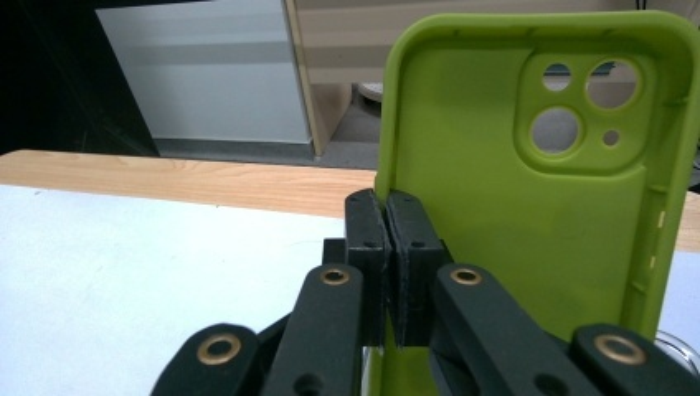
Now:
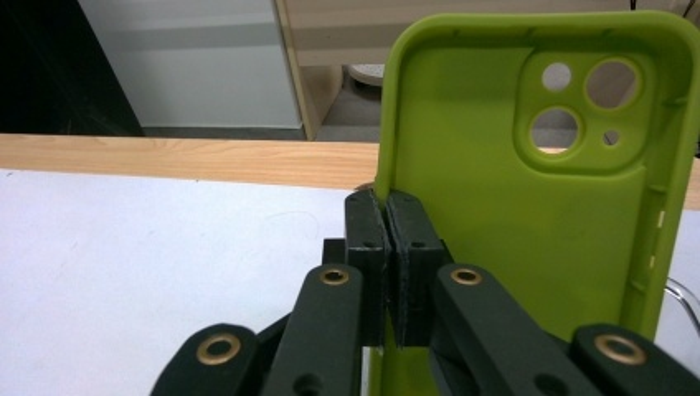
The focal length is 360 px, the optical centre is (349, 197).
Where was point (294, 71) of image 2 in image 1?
[305, 88]
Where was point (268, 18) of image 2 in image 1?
[281, 37]
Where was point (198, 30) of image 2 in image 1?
[213, 47]
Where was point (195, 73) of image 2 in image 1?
[208, 88]
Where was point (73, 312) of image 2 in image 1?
[100, 336]
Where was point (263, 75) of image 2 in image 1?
[274, 91]
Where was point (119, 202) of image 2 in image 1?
[142, 225]
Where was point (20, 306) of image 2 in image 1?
[50, 327]
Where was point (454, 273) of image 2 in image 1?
on the gripper
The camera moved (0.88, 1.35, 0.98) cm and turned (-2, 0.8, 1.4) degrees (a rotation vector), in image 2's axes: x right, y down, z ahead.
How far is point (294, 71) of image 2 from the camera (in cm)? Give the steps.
Same point in image 1: (305, 88)
Lens distortion: small
Corrected for the turn = (305, 88) rotated by (2, -0.8, -1.4) degrees = (297, 75)
Parallax in y = 75 − 71 = 4 px, too small to triangulate
Estimated depth ≈ 133.3 cm
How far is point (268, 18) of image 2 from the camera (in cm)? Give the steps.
Same point in image 1: (281, 37)
Lens distortion: small
Corrected for the turn = (281, 37) rotated by (2, -0.8, -1.4) degrees = (270, 23)
Parallax in y = 23 − 18 = 5 px, too small to triangulate
Estimated depth ≈ 121.7 cm
